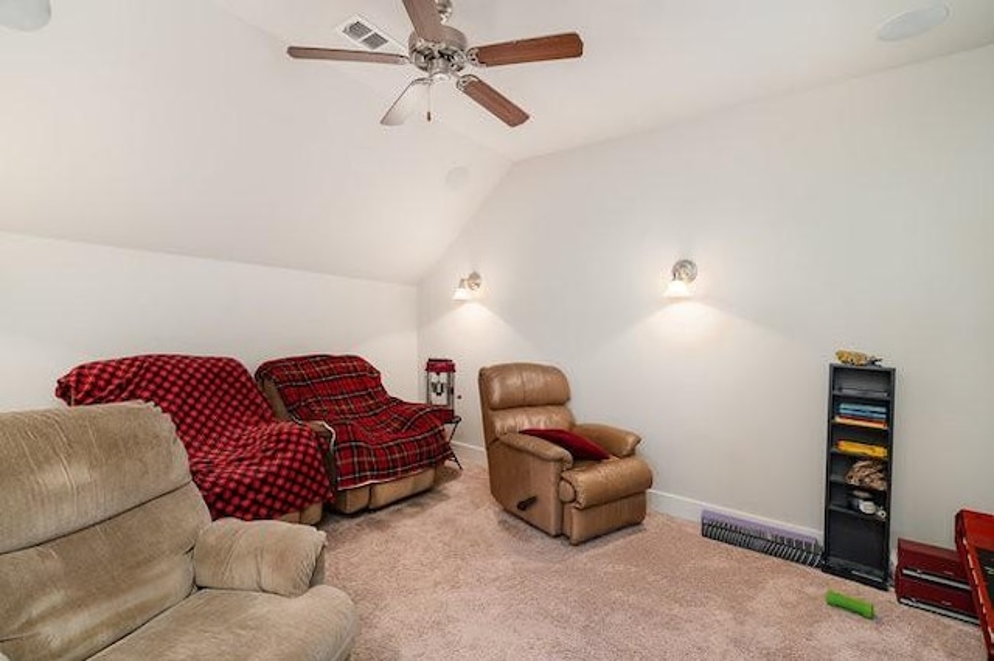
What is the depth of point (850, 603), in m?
2.230
